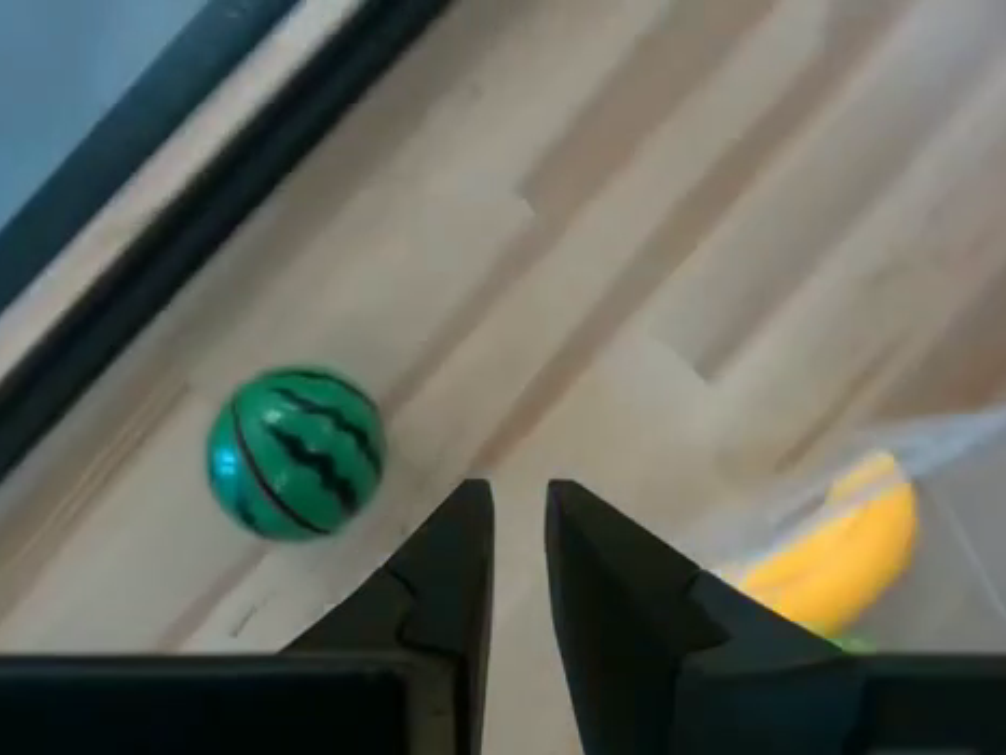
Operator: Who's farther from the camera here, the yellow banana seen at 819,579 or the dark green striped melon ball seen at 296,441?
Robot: the yellow banana
